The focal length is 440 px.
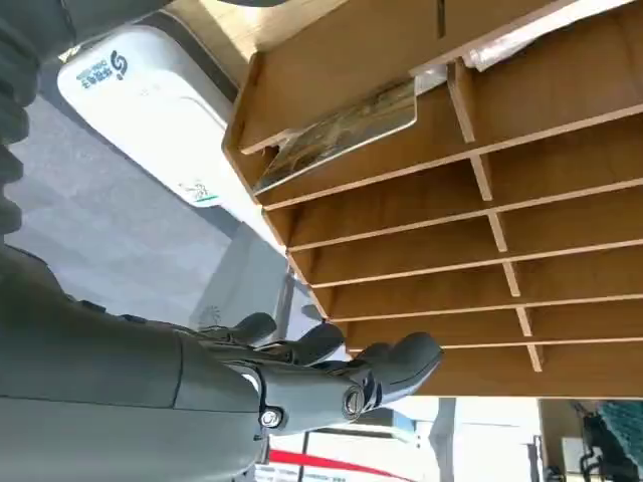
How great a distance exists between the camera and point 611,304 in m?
0.196

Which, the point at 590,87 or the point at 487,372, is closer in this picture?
the point at 590,87

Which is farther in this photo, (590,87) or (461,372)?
(461,372)

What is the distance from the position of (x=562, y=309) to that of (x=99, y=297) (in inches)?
132.02

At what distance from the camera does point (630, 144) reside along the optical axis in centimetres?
15.5

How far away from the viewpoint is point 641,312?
187mm

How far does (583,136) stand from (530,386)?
12.7cm

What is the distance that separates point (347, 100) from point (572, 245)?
4.10 inches

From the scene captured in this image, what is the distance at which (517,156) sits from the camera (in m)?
0.176

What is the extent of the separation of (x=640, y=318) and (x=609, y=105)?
3.92 inches

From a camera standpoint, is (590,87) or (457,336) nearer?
(590,87)

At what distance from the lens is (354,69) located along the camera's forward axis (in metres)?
0.174

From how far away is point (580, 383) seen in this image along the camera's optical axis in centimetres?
21.1

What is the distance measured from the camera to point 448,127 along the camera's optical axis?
0.559 ft

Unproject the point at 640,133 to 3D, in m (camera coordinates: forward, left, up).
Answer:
(0.155, -0.112, 0.038)

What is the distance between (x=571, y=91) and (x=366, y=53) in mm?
75

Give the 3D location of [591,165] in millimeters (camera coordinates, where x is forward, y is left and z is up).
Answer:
(158, -97, 27)

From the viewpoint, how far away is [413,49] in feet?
0.517

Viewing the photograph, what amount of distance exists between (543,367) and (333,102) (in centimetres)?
16.8

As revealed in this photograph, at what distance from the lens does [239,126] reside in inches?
8.01

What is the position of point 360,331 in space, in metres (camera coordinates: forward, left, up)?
(0.253, -0.022, -0.053)
